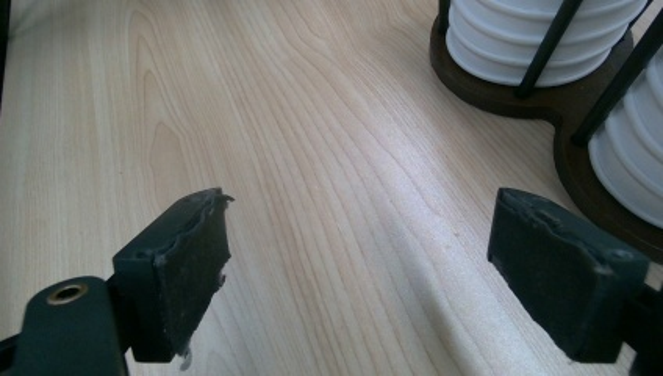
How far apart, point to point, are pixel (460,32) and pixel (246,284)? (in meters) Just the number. 0.174
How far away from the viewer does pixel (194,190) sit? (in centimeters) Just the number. 20.4
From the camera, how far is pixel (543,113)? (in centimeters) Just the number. 17.9
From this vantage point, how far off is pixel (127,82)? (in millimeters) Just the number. 261
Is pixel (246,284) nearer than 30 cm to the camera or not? Yes.
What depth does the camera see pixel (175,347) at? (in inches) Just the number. 2.7
